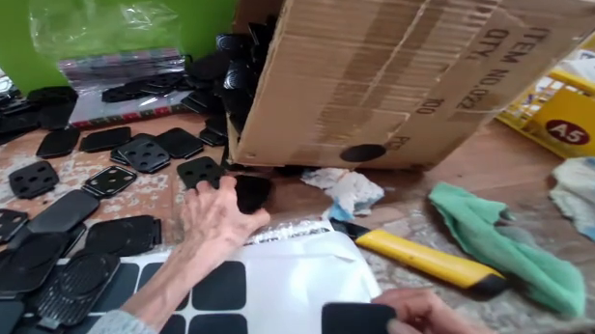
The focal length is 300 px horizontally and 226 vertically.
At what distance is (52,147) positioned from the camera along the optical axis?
1.540 ft

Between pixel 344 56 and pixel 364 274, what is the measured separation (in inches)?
11.87

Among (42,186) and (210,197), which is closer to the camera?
(210,197)

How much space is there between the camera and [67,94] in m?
0.533

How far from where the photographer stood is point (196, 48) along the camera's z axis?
0.561m

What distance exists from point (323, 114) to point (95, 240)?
0.336 m

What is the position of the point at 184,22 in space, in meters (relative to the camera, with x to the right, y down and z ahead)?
(-0.216, -0.369, 0.500)

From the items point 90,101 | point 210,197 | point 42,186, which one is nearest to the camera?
point 210,197

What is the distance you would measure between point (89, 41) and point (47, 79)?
0.155m

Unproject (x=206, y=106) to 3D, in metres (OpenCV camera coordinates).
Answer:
(-0.168, -0.146, 0.530)

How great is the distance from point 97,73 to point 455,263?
676 mm

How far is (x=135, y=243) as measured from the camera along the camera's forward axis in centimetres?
37.3

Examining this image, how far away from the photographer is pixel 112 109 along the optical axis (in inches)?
20.09

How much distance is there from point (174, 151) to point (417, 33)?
0.405 metres

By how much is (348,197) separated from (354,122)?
13.8 cm

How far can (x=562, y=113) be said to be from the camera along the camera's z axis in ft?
1.761

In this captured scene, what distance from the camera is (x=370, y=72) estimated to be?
0.901 feet

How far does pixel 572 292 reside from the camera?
1.258ft

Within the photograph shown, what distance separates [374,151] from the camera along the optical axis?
404mm

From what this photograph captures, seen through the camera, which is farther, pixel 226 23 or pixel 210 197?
pixel 226 23

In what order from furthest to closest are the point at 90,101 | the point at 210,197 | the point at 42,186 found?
the point at 90,101 → the point at 42,186 → the point at 210,197

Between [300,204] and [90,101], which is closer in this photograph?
[300,204]

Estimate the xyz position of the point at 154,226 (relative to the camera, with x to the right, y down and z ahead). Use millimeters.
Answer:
(-181, 99, 394)
